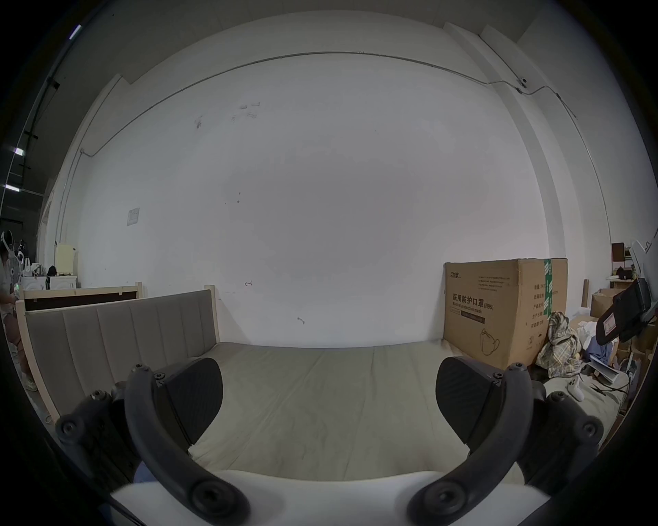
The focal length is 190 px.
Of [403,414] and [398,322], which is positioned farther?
[398,322]

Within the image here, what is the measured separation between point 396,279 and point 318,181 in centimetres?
77.9

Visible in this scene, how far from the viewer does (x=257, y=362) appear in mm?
872

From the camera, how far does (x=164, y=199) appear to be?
120.6cm

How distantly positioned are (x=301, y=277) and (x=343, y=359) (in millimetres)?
524

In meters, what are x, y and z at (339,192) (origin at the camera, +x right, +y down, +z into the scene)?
(0.059, -0.440, 1.147)

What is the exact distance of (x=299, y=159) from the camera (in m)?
1.17

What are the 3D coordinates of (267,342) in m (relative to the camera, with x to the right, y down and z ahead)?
(-0.399, 0.505, 1.137)

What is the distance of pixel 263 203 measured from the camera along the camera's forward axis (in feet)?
3.83

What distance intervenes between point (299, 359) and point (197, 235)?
1088 mm

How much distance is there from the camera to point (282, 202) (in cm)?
116.0

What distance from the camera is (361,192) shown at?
1142 millimetres

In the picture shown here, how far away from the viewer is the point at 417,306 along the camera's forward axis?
1.11 m

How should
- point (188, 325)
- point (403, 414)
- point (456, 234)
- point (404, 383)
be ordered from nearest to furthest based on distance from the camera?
point (403, 414) < point (404, 383) < point (188, 325) < point (456, 234)

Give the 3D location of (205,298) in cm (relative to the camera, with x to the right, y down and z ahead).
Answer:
(-76.9, 21.6, 103.9)

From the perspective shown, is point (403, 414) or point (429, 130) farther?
point (429, 130)

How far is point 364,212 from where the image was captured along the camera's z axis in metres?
1.14

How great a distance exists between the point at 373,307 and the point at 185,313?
1061 millimetres

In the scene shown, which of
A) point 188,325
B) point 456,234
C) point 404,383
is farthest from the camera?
point 456,234

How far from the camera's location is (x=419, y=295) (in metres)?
1.11

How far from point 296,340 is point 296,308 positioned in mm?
209

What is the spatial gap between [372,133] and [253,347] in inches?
64.21
